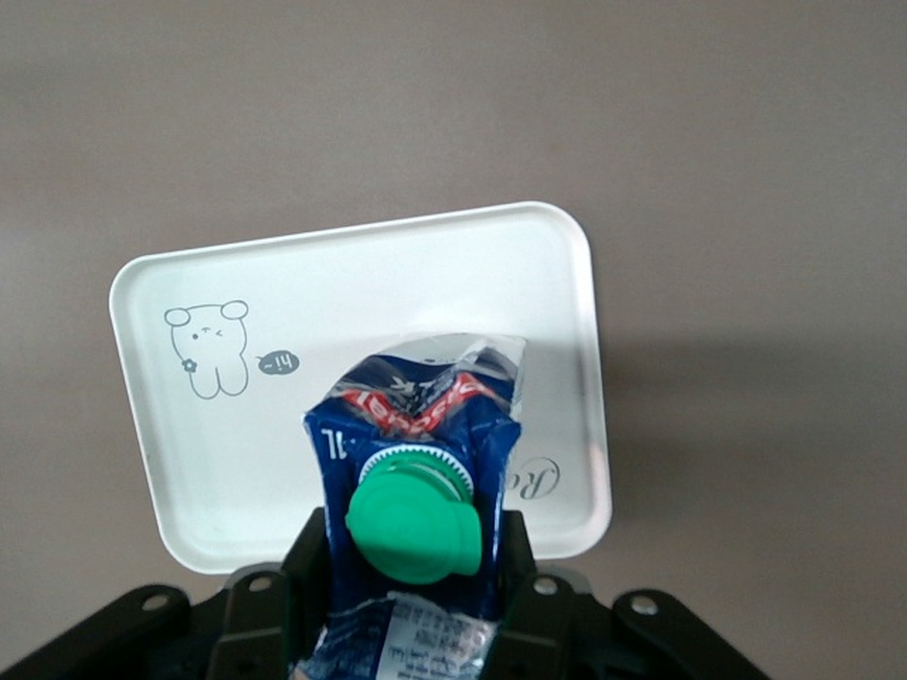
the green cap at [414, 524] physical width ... 3 cm
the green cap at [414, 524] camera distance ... 13 cm
